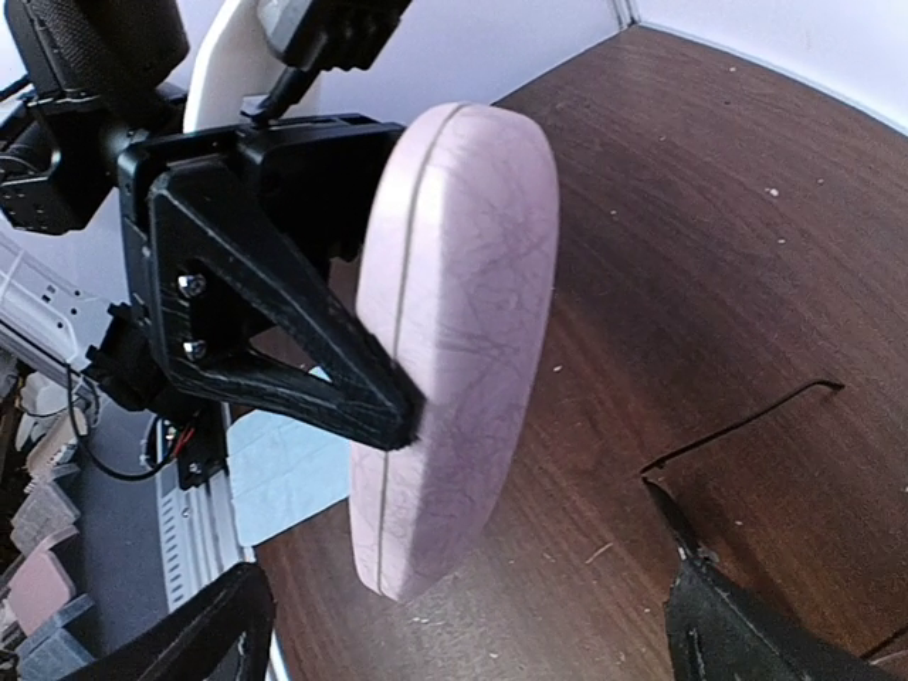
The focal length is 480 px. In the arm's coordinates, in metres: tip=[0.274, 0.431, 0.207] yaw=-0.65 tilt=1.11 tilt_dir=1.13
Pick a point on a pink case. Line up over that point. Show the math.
Pink case: at (461, 237)
Spot straight below the gripper: (601, 623)
Error right in the image ≈ 0.018 m, ignoring height (the point only appears left of the landing spot because of the viewpoint)
Error up in the image ≈ 0.058 m
Image right, in the arm's axes = (cos(yaw), sin(yaw)) = (cos(-0.65), sin(-0.65)) = (0.796, -0.605)
Image up, in the arm's axes = (-sin(yaw), cos(yaw)) = (0.605, 0.796)
Move = error right × image right + error up × image up = 0.018 × (0.796, -0.605) + 0.058 × (0.605, 0.796) = (0.049, 0.035) m
Target = tip + move = (0.274, 0.431) + (0.049, 0.035) = (0.323, 0.466) m
Distance to move = √(0.049² + 0.035²) = 0.060 m
Lined up before the move (within 0.02 m)? 0.060 ≥ 0.02, so no
